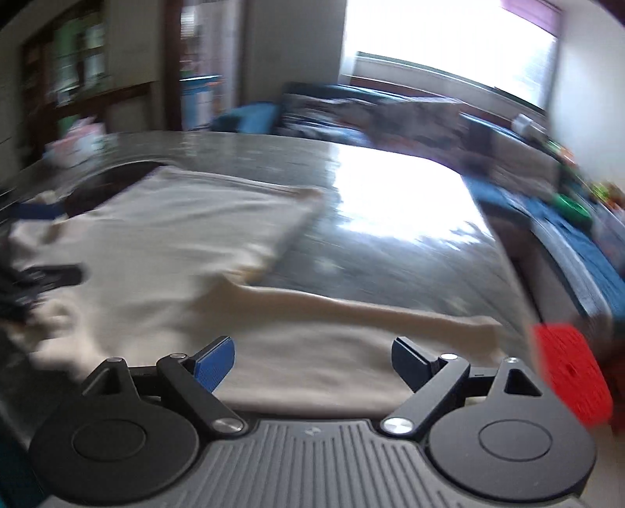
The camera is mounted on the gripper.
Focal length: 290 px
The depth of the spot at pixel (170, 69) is 187.9 centimeters.
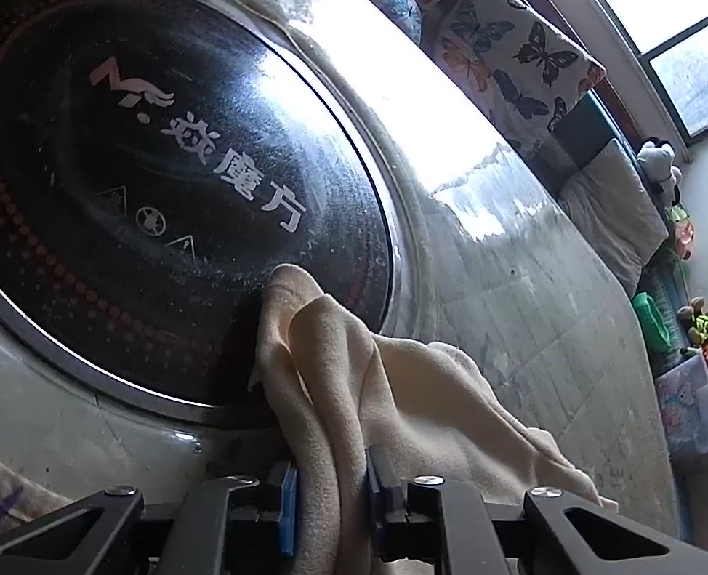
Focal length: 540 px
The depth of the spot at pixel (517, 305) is 36.8 centimeters.
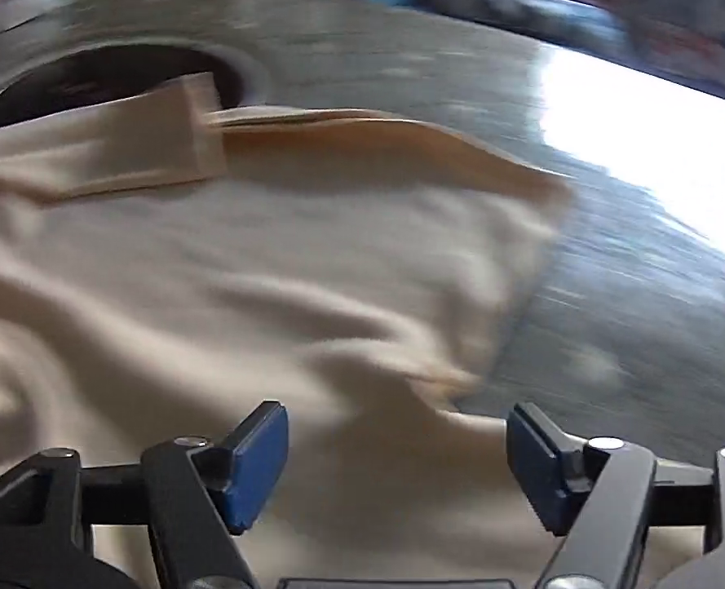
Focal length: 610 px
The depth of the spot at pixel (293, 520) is 18.4 centimeters.
